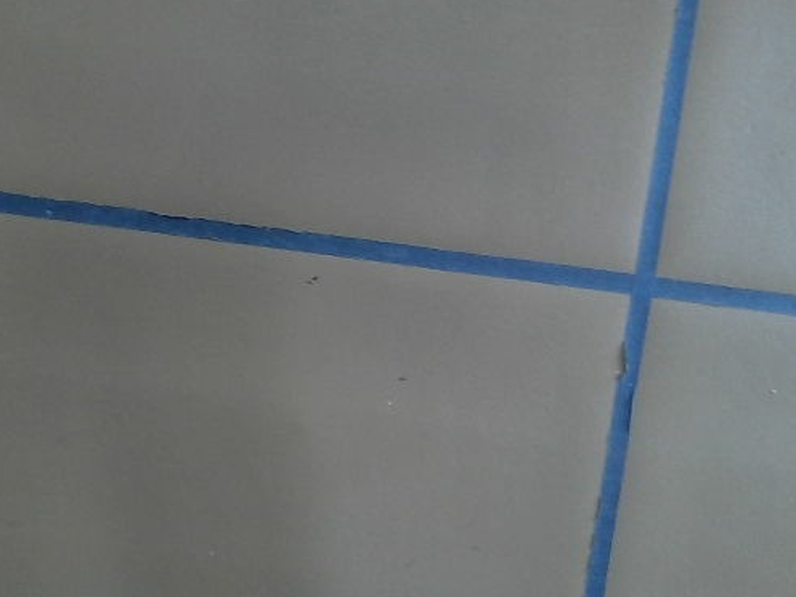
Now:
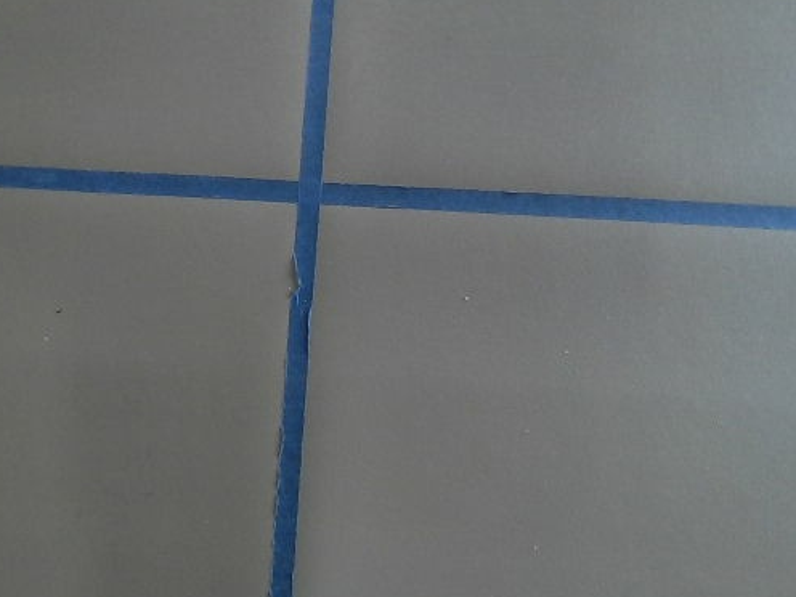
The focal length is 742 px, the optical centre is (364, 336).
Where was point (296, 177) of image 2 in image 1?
[632, 270]
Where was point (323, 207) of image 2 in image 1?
[654, 300]
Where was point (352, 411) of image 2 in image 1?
[664, 485]
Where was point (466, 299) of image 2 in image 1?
[774, 392]
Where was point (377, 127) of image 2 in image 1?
[710, 230]
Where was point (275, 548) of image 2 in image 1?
out of view
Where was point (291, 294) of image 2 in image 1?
[618, 377]
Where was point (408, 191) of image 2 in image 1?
[732, 291]
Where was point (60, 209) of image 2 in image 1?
[410, 284]
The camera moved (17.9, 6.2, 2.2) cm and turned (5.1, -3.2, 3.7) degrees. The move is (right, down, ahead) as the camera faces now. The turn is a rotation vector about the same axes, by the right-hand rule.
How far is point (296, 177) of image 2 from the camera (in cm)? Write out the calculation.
Same point in image 1: (632, 270)
Lens distortion: small
Corrected for the turn = (632, 270) rotated by (-5.1, 3.2, -3.7) degrees = (676, 317)
Shift in x = 676 - 296 = 380 px
Pixels from centre = 676 - 364 = 312 px
Depth = (focal length * move right - pixels from centre * move ahead) / shift = (742 * 17.9 - 312 * 2.2) / 380 = (13281.8 - 686.4) / 380 = 12595.4 / 380 = 33.1 cm
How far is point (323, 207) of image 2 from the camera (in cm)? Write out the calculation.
Same point in image 1: (654, 300)
Lens distortion: small
Corrected for the turn = (654, 300) rotated by (-5.1, 3.2, -3.7) degrees = (702, 346)
Shift in x = 702 - 323 = 379 px
Pixels from centre = 702 - 364 = 338 px
Depth = (focal length * move right - pixels from centre * move ahead) / shift = (742 * 17.9 - 338 * 2.2) / 379 = (13281.8 - 743.6) / 379 = 12538.2 / 379 = 33.1 cm
